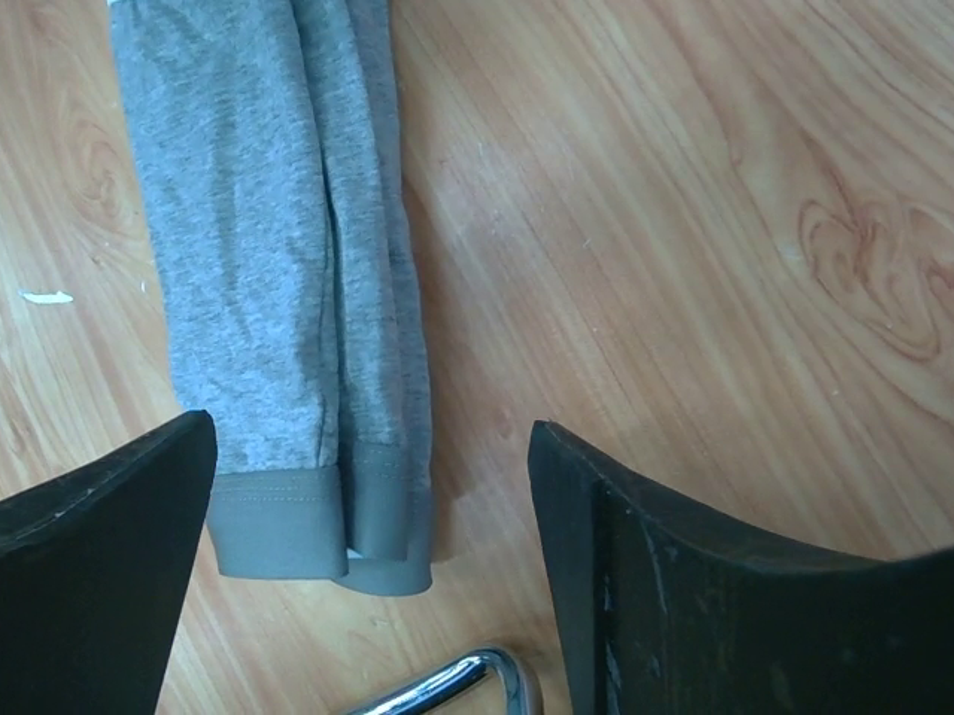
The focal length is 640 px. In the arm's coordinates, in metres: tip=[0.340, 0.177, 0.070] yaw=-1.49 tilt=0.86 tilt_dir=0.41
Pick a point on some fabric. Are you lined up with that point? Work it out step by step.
Fabric: at (258, 85)
Where the gripper would land if it went straight down: (430, 403)
Offset right in the picture: about -0.047 m
Offset up in the picture: about 0.095 m
Picture right, in the arm's axes = (cos(yaw), sin(yaw)) = (cos(-1.49), sin(-1.49)) = (0.081, -0.997)
Picture up, in the arm's axes = (-sin(yaw), cos(yaw)) = (0.997, 0.081)
Move = offset right * picture right + offset up * picture up = -0.047 * (0.081, -0.997) + 0.095 * (0.997, 0.081) = (0.091, 0.055) m
Target = tip + move = (0.340, 0.177) + (0.091, 0.055) = (0.431, 0.232) m
Length of the move = sqrt(0.091^2 + 0.055^2) = 0.106 m
Lined up (within 0.02 m)? 0.106 >= 0.02, so no
